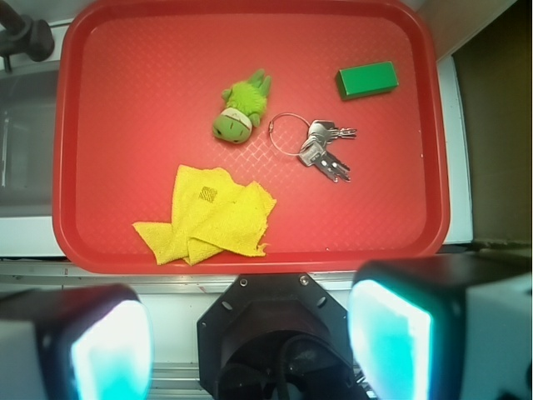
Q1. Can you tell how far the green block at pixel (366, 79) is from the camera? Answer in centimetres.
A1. About 28.5 cm.

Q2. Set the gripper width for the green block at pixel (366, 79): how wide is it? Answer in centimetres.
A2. That'd be about 3.2 cm.

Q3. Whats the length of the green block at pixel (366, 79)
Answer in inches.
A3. 2.5 in.

